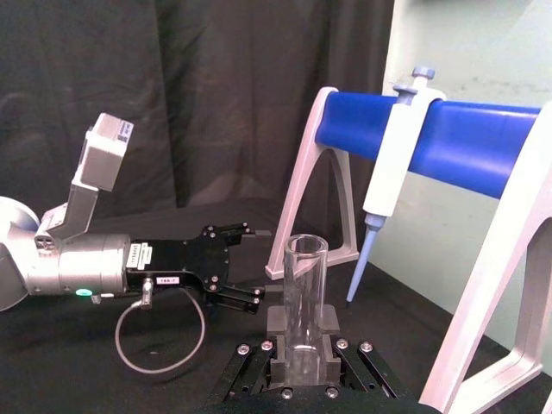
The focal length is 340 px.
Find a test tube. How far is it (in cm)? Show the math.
Location: (307, 366)
Endpoints: (285, 310), (322, 310)
Apparent size = 322 − 285 = 37 px
Actual size ≈ 1.5 cm
Depth = focal length × actual size ÷ apparent size = 340 × 1.5 ÷ 37 = 13.8 cm
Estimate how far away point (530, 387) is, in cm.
34.0
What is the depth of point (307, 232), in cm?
67.1
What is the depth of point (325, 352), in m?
0.137
